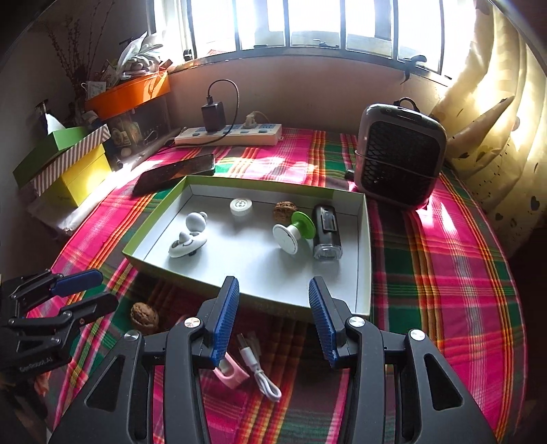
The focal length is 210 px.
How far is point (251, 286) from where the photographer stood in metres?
0.194

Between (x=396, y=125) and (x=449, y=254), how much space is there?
174 mm

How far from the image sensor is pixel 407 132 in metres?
0.187

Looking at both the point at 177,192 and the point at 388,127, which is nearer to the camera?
the point at 388,127

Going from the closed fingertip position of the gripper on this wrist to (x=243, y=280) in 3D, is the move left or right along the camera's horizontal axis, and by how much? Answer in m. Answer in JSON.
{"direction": "left", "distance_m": 0.029}

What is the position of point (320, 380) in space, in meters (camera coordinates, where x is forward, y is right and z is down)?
(0.130, 0.038, 0.118)

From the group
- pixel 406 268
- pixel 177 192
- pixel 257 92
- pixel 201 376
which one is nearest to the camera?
pixel 201 376

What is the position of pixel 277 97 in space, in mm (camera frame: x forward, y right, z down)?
(483, 14, -351)

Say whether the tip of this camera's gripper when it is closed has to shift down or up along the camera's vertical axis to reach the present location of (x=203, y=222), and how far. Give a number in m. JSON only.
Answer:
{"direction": "up", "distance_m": 0.043}

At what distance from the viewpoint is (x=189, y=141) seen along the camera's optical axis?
44.0 cm

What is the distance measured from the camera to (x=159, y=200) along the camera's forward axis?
301mm

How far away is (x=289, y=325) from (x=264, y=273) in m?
0.058

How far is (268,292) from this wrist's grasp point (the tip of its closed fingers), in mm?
63

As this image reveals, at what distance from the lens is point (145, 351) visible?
60 mm

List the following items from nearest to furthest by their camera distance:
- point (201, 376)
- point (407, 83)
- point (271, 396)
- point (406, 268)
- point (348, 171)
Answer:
point (271, 396) → point (201, 376) → point (406, 268) → point (348, 171) → point (407, 83)

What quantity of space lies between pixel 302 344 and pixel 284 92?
21.75 inches

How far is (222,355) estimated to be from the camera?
0.235ft

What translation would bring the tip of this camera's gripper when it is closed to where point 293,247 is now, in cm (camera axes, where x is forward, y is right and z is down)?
(7.0, 2.0, -1.8)

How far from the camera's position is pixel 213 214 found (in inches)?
10.45

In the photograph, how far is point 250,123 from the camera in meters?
0.426

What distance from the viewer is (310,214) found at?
0.254 meters

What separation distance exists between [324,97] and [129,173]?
20.16 inches

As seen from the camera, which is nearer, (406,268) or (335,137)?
(406,268)

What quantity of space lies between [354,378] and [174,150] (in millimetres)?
538

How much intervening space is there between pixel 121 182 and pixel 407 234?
53.2cm

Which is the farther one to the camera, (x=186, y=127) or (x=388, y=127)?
(x=186, y=127)

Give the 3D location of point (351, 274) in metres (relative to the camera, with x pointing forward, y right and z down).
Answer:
(0.194, 0.079, 0.045)
